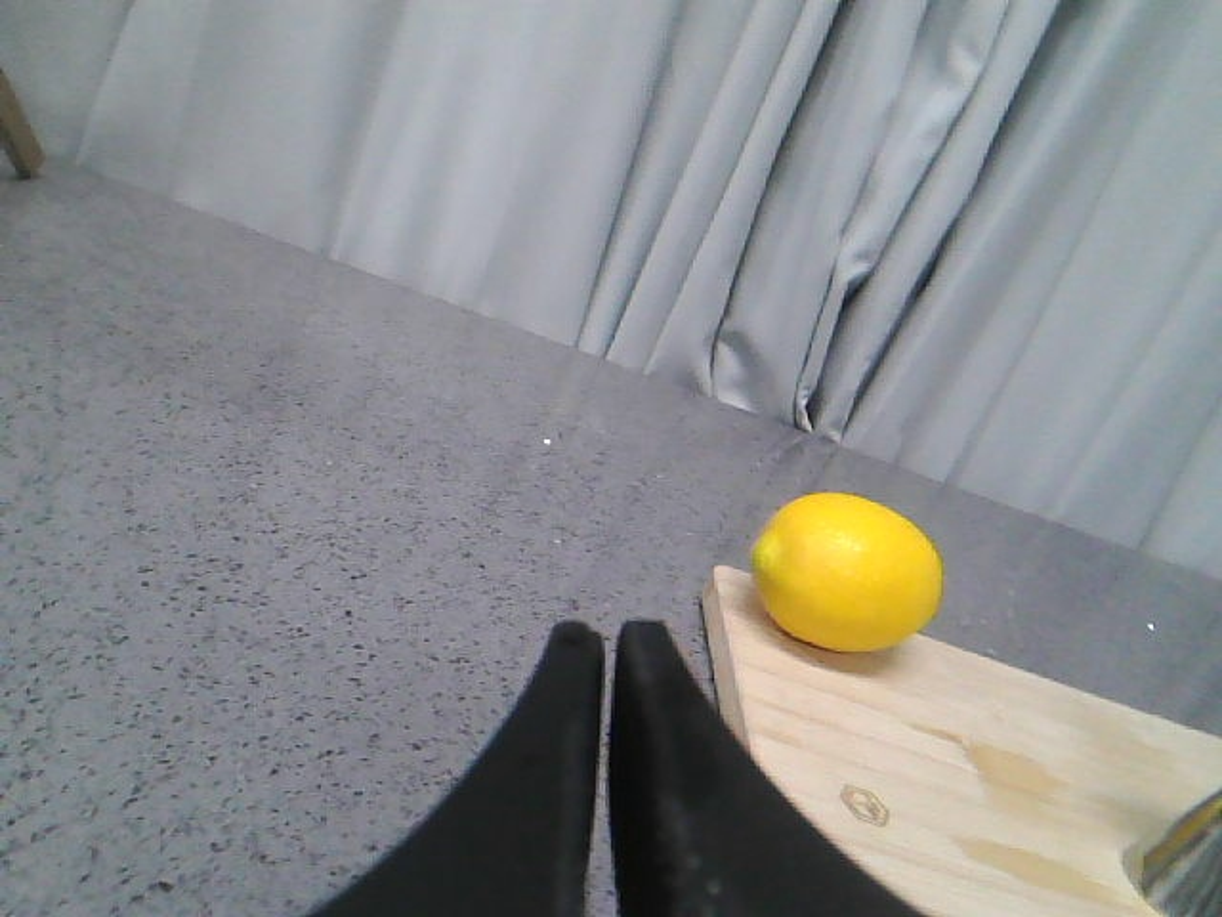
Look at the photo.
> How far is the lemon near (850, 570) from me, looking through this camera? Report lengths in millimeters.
358 mm
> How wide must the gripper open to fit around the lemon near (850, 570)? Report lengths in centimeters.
8.0 cm
